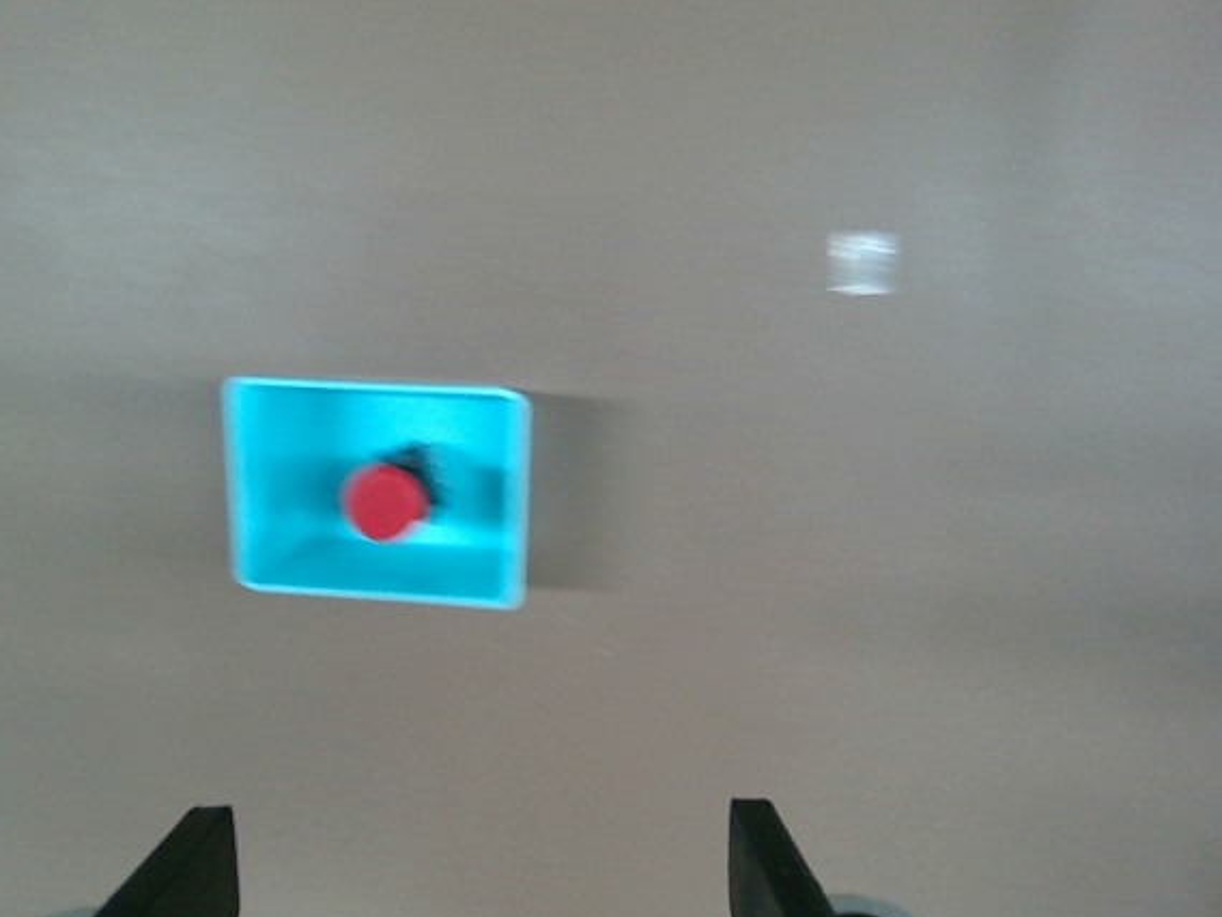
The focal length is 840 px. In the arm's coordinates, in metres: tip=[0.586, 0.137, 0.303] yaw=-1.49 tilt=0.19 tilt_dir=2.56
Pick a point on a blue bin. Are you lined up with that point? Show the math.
Blue bin: at (265, 511)
Where the gripper would land: (589, 484)
Gap right in the image ~ -0.169 m
Gap up in the image ~ -0.005 m
Image right, in the arm's axes = (cos(yaw), sin(yaw)) = (cos(-1.49), sin(-1.49)) = (0.081, -0.997)
Image up, in the arm's axes = (-sin(yaw), cos(yaw)) = (0.997, 0.081)
Move = gap right * image right + gap up * image up = -0.169 * (0.081, -0.997) + (-0.005) * (0.997, 0.081) = (-0.019, 0.168) m
New position = tip + move = (0.586, 0.137) + (-0.019, 0.168) = (0.567, 0.305) m
Length of the move = sqrt((-0.019)**2 + 0.168**2) = 0.169 m
Lined up (within 0.02 m)? 0.169 >= 0.02, so no
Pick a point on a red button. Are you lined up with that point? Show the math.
Red button: at (381, 502)
Where the gripper would land: (589, 484)
Gap right in the image ~ -0.095 m
Gap up in the image ~ 0.008 m, ignoring height (the point only appears below the landing spot because of the viewpoint)
Image right, in the arm's axes = (cos(yaw), sin(yaw)) = (cos(-1.49), sin(-1.49)) = (0.081, -0.997)
Image up, in the arm's axes = (-sin(yaw), cos(yaw)) = (0.997, 0.081)
Move = gap right * image right + gap up * image up = -0.095 * (0.081, -0.997) + 0.008 * (0.997, 0.081) = (0.000, 0.095) m
New position = tip + move = (0.586, 0.137) + (0.000, 0.095) = (0.586, 0.232) m
Length of the move = sqrt(0.000**2 + 0.095**2) = 0.095 m
Lined up (within 0.02 m)? 0.095 >= 0.02, so no
